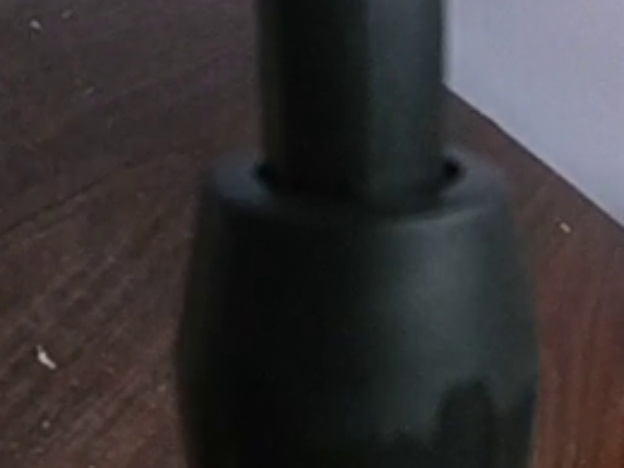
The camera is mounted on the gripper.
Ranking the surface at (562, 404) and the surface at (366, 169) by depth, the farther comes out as the surface at (562, 404).
